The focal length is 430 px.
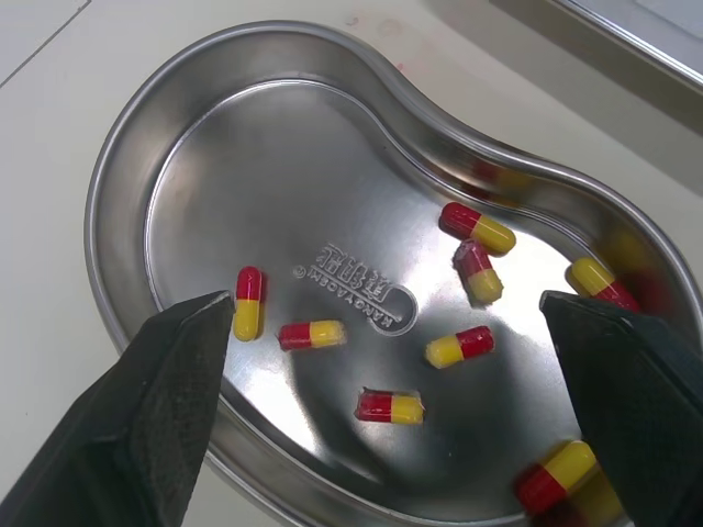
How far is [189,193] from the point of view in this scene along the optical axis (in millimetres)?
146

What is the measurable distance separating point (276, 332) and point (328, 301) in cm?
1.9

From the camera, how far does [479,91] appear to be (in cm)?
14.3

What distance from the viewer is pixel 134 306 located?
0.133 meters

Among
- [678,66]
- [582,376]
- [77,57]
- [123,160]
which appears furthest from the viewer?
[77,57]

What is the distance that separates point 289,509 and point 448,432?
0.046 m

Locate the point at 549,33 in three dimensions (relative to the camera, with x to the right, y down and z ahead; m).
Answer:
(0.065, -0.077, 0.143)

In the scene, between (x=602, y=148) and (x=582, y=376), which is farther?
(x=602, y=148)

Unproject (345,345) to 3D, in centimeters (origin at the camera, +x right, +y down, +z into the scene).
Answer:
(-0.3, 2.4, 12.8)

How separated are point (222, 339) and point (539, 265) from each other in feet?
0.290

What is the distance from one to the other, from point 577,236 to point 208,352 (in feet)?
0.338

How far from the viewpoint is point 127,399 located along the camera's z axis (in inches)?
2.34

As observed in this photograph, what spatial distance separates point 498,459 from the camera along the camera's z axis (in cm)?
11.3

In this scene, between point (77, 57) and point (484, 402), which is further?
point (77, 57)

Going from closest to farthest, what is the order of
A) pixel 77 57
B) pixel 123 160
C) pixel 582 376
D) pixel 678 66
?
pixel 582 376
pixel 678 66
pixel 123 160
pixel 77 57

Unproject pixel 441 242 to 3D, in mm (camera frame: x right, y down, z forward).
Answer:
(26, -7, 131)

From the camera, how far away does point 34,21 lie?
192mm

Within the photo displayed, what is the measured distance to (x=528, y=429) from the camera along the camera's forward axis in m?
0.114

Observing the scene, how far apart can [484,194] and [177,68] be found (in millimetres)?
105

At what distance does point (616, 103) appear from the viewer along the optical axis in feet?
0.450

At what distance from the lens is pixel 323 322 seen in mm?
126

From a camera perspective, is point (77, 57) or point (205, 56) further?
point (77, 57)

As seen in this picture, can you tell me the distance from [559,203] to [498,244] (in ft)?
0.065
